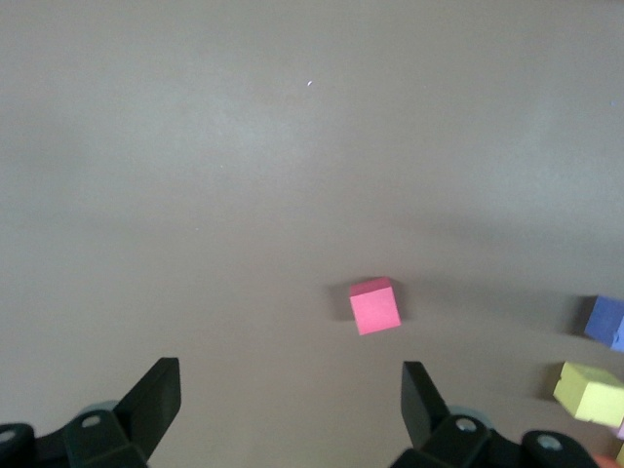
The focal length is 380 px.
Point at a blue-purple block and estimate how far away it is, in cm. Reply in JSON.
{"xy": [605, 326], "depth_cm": 54.0}
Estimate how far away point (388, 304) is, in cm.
53.5
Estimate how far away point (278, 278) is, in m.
0.605
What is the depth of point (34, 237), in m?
0.628
